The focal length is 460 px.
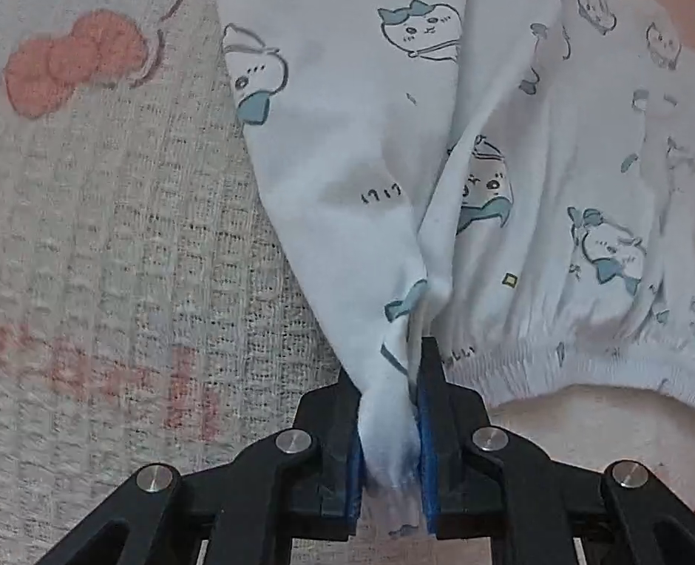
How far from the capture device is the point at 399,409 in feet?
0.334

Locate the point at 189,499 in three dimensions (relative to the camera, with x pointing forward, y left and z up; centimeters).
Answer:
(7.3, 2.9, -3.9)

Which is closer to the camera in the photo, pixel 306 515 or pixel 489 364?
pixel 306 515

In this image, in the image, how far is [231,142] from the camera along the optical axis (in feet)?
0.497

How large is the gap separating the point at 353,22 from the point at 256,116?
0.190 feet

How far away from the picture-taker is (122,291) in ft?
0.415

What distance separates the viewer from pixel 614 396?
0.197 m

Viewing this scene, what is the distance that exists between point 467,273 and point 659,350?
0.461 feet

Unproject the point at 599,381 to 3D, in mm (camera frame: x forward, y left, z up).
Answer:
(186, -115, -49)

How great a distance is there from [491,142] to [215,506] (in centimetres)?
15.5

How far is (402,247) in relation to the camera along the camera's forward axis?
0.126 metres

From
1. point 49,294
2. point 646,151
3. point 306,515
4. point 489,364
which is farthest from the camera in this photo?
point 646,151

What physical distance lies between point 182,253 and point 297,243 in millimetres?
40

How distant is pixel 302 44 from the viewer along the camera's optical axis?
0.144m

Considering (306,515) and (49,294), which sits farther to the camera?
(49,294)

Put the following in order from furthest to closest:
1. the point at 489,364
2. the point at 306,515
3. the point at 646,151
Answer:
1. the point at 646,151
2. the point at 489,364
3. the point at 306,515

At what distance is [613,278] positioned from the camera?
186mm

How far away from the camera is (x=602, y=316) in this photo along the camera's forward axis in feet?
0.586

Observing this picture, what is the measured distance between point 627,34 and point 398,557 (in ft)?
1.190

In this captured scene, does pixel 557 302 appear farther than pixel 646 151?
No

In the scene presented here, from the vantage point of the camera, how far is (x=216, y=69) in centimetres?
15.3

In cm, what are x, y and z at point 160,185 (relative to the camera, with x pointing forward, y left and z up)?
(13.8, 6.1, 3.0)

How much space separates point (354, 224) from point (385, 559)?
4.64 inches
